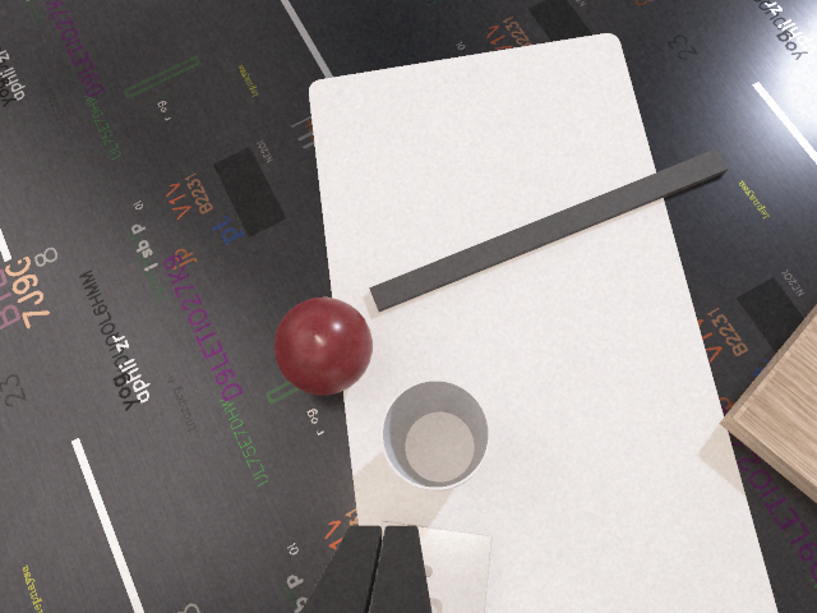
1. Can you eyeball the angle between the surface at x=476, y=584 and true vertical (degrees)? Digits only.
90
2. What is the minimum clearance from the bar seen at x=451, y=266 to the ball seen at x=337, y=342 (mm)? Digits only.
18
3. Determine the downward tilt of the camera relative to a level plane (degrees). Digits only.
72
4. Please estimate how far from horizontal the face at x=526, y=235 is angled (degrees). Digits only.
0
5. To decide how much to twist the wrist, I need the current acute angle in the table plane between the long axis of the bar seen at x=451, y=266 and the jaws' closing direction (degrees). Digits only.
22
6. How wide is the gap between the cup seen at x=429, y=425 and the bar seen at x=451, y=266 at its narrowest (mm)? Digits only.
70
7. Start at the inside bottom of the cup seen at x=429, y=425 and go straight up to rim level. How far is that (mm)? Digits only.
65
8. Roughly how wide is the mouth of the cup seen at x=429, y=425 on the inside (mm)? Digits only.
52
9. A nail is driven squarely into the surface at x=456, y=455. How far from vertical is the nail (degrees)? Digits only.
0
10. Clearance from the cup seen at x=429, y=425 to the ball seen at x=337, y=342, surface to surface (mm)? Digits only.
33
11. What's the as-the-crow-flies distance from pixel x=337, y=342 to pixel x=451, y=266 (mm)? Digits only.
99
